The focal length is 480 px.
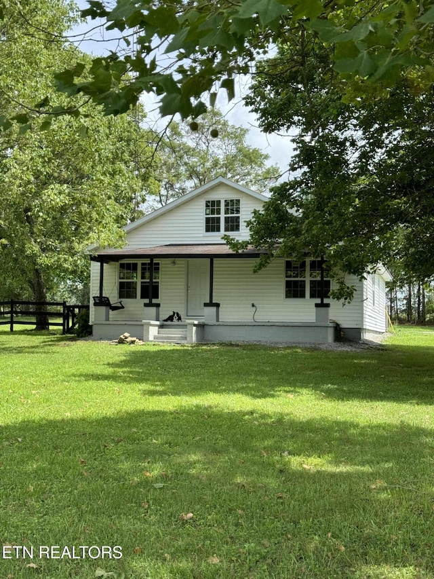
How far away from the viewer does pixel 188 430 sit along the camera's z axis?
5305mm

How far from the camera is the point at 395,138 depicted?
10039 mm

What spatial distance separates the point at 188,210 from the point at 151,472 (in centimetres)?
1611

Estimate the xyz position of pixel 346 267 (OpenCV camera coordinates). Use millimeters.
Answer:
(2550, -428, 9445)

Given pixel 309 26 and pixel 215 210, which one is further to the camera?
pixel 215 210

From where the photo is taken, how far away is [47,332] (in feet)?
74.9

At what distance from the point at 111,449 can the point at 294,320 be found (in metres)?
13.9

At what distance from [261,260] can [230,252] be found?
122 inches

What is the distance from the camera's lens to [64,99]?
565 inches

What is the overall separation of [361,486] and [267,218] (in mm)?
10364

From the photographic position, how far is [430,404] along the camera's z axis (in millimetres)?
6992

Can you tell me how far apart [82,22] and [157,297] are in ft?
36.5

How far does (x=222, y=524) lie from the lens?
10.1ft

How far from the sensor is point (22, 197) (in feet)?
48.5

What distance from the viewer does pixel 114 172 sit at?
17.8m

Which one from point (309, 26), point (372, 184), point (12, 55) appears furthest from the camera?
point (12, 55)

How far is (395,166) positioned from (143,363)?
22.4ft

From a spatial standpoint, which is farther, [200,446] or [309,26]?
[200,446]

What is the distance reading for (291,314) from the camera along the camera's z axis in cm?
1795

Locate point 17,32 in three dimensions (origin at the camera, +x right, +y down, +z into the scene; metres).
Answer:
(-6.12, -7.90, 14.70)

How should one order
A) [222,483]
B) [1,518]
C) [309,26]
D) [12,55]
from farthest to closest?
[12,55] > [222,483] > [1,518] > [309,26]

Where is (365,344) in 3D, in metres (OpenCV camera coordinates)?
(5.18, 1.91, 16.64)
